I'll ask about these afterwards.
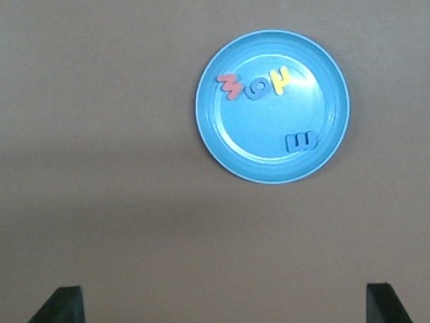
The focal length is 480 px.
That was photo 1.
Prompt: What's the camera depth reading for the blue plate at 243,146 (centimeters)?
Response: 63.3

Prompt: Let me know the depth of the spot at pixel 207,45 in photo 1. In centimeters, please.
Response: 62.4

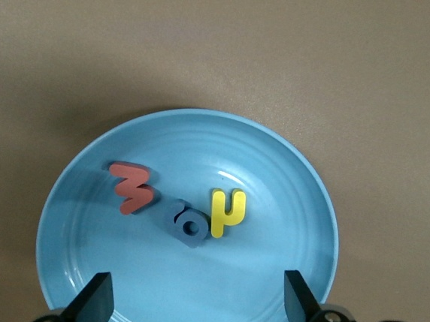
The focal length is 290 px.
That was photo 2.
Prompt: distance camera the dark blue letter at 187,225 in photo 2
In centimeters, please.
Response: 20.1

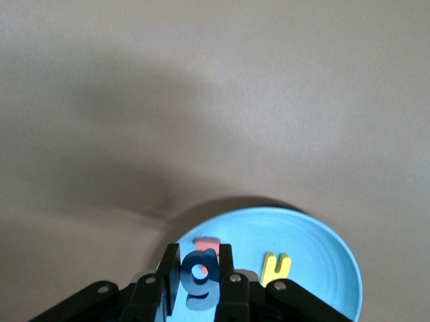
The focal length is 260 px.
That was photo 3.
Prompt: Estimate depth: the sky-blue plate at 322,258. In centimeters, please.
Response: 24.5

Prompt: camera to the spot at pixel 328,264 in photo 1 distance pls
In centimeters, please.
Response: 65.2

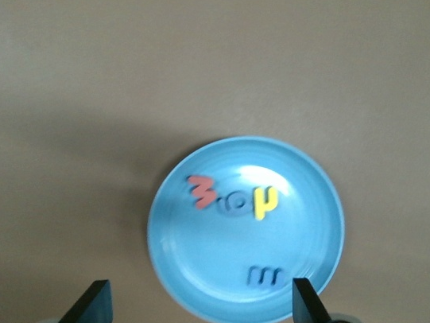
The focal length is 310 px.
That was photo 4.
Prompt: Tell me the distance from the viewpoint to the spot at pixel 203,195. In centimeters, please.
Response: 31.5

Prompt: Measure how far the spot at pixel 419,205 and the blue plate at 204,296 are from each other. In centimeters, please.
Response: 25.2

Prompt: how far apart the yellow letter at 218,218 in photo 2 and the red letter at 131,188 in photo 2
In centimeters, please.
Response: 6.1

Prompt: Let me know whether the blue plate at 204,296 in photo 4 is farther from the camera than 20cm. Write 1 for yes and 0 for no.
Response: 1

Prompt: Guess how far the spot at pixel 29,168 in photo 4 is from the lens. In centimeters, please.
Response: 32.3

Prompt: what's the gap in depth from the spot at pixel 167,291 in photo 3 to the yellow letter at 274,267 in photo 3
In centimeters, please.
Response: 11.7

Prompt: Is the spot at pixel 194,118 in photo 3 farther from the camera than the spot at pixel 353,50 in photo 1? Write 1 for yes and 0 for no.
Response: 0

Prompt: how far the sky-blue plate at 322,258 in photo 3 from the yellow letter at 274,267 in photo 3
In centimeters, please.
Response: 4.8

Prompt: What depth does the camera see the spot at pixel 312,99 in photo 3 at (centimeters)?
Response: 22.2

